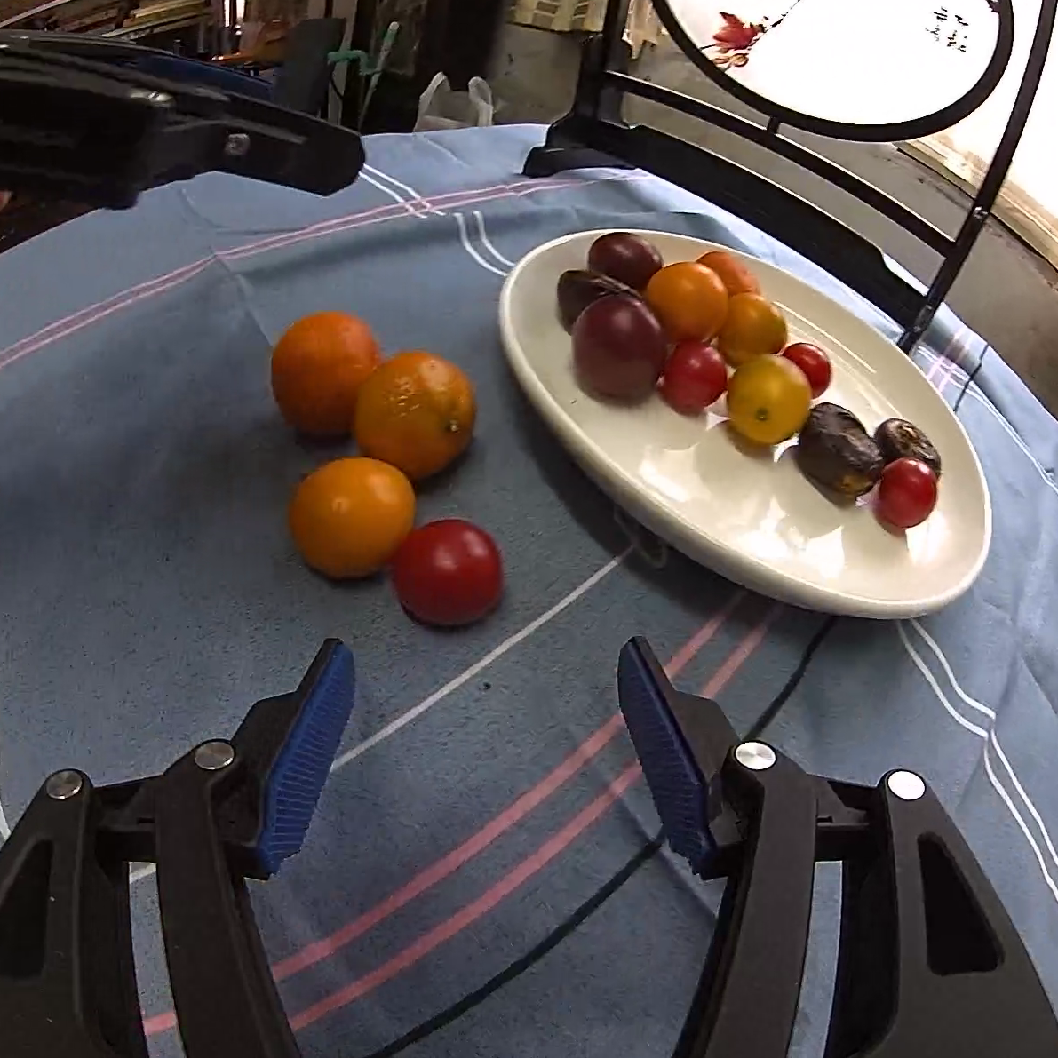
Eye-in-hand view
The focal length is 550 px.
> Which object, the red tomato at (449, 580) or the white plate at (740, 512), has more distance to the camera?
the white plate
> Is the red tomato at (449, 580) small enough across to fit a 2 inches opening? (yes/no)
yes
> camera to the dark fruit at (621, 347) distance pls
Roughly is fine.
8 inches
